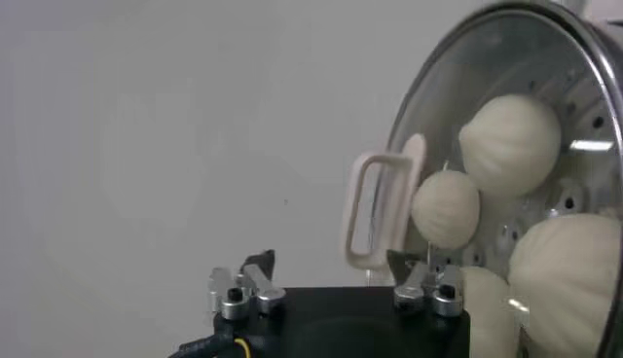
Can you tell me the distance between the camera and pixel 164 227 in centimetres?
53.6

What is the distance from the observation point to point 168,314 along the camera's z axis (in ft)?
1.872

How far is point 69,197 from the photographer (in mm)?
518

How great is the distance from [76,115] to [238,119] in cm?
25.2

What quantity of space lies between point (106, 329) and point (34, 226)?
217 mm

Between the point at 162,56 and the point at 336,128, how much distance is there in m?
0.289

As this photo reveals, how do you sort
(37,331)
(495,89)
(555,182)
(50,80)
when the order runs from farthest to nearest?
(37,331) → (50,80) → (495,89) → (555,182)

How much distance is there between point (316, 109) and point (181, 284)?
1.257 ft

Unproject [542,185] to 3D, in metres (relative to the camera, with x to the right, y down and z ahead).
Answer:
(0.163, 0.002, 0.226)

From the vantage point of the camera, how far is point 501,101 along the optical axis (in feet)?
0.760

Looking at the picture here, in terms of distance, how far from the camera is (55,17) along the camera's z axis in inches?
18.31

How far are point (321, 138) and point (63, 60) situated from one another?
0.409 meters

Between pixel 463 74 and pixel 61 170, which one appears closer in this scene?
pixel 463 74

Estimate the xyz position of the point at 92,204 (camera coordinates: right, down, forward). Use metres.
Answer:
(-0.365, 0.037, 0.522)

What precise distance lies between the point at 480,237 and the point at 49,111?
0.616 m

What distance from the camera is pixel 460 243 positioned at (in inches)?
11.55

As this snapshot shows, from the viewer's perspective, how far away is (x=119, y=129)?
501mm

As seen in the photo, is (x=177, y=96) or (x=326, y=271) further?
(x=326, y=271)

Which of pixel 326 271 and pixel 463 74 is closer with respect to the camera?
pixel 463 74

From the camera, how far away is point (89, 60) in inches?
18.88

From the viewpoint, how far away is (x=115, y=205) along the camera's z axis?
525 millimetres

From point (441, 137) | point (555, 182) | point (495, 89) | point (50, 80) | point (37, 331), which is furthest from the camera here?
point (37, 331)

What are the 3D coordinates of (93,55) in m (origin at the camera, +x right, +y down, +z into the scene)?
(-0.334, -0.191, 0.479)
